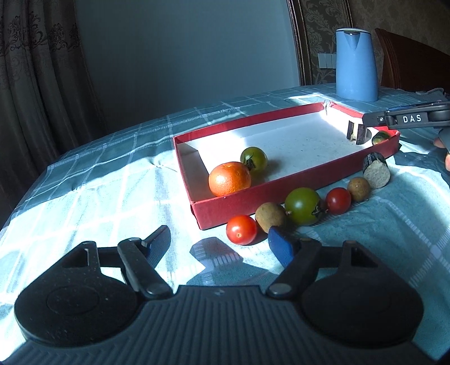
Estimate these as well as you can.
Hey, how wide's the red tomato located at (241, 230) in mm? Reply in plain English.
Around 26 millimeters, I'd say.
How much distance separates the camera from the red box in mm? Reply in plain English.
It's 187 millimeters away.
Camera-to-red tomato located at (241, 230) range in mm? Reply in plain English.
Roughly 162 millimeters.
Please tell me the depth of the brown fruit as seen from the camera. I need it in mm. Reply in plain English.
163 millimeters, roughly.
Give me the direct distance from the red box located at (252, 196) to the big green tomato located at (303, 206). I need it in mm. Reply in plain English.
Around 47 millimeters.
